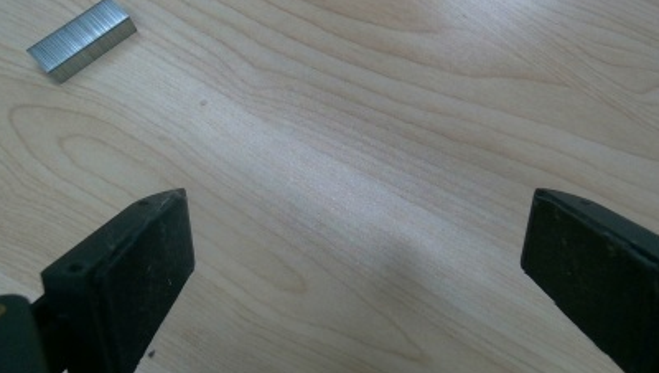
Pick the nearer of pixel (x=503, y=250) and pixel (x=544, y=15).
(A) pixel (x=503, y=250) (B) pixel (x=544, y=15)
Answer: (A) pixel (x=503, y=250)
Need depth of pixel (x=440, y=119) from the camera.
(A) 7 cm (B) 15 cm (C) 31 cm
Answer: (B) 15 cm
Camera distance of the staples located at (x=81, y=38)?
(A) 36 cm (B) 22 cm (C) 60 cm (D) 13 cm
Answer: (D) 13 cm
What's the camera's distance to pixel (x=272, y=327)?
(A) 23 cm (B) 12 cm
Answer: (B) 12 cm
